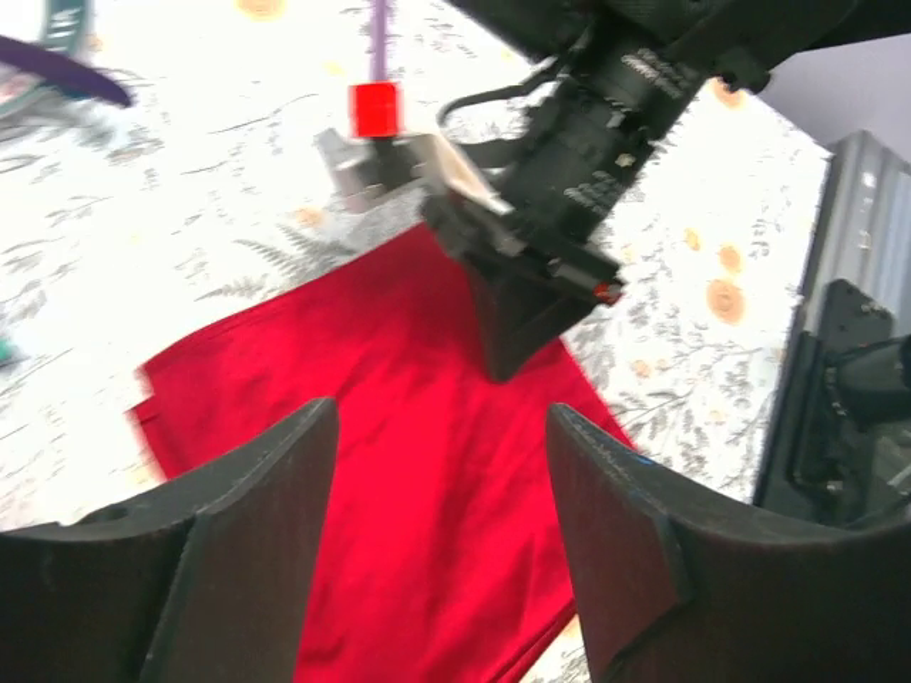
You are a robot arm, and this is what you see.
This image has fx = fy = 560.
fingertip approach offset of the red cloth at (x=441, y=582): 0.013 m
